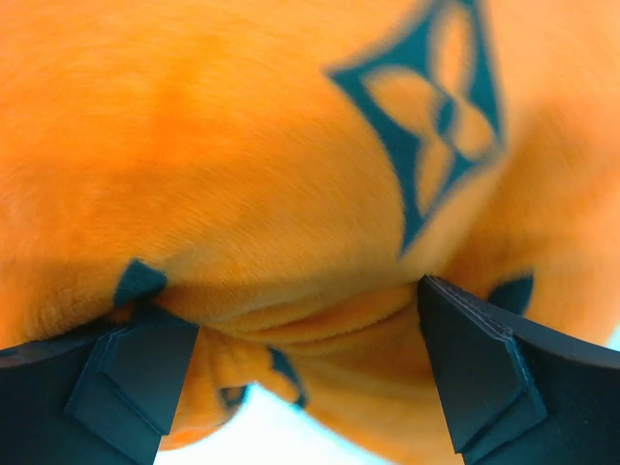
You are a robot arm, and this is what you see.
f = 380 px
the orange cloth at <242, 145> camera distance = 4.0 in
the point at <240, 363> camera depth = 5.3 in
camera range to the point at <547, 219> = 5.0 in
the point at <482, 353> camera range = 3.7 in
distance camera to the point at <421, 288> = 5.3 in
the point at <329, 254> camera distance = 4.3 in
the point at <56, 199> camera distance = 3.6 in
